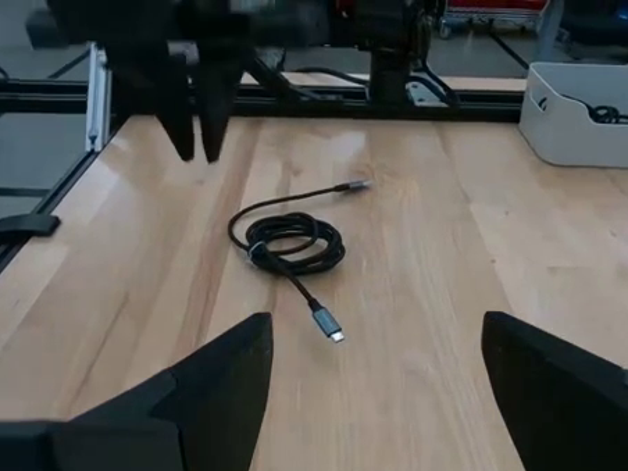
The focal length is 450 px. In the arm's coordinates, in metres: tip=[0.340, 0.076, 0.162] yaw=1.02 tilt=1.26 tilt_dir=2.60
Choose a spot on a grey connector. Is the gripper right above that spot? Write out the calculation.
Grey connector: at (323, 317)
Where the gripper would land: below the image
Error right in the image ≈ -0.021 m
Error up in the image ≈ 0.137 m
Image right, in the arm's axes = (cos(yaw), sin(yaw)) = (cos(1.02), sin(1.02)) = (0.523, 0.852)
Image up, in the arm's axes = (-sin(yaw), cos(yaw)) = (-0.852, 0.523)
Move = error right × image right + error up × image up = -0.021 × (0.523, 0.852) + 0.137 × (-0.852, 0.523) = (-0.128, 0.054) m
New position = tip + move = (0.340, 0.076) + (-0.128, 0.054) = (0.212, 0.130) m
Length of the move = √((-0.128)² + 0.054²) = 0.139 m
Lined up (within 0.02 m)? 0.139 ≥ 0.02, so no
